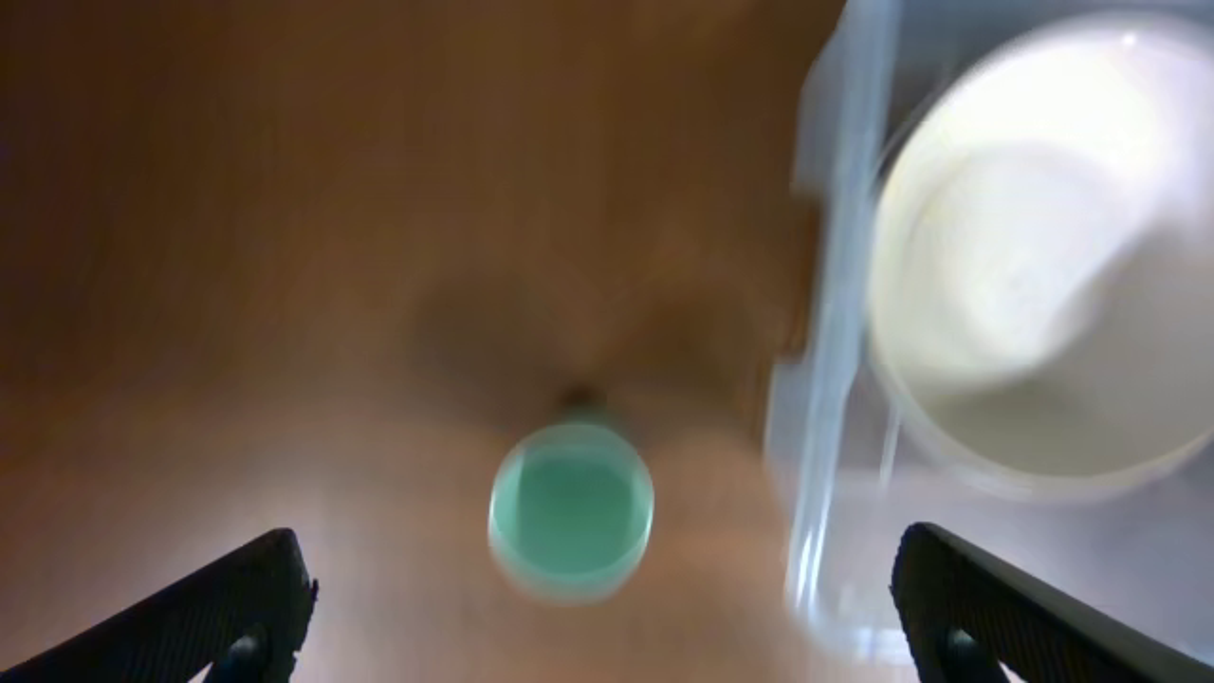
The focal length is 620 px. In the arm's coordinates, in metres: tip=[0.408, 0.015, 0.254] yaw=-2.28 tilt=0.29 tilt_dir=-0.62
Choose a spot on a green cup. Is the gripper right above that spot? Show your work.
Green cup: pixel (571, 505)
Going straight down, the gripper lands at: (619, 325)
Error right in the image ~ -0.024 m
Error up in the image ~ -0.089 m
Image right, in the arm's axes = (cos(yaw), sin(yaw)) = (cos(-2.28), sin(-2.28)) = (-0.651, -0.759)
Image up, in the arm's axes = (-sin(yaw), cos(yaw)) = (0.759, -0.651)
Move = error right * image right + error up * image up = -0.024 * (-0.651, -0.759) + (-0.089) * (0.759, -0.651) = (-0.052, 0.076) m
Goal = tip + move = (0.408, 0.015) + (-0.052, 0.076) = (0.356, 0.091) m
Distance to move = sqrt((-0.052)**2 + 0.076**2) = 0.092 m
Lined up (within 0.02 m)? 0.092 >= 0.02, so no
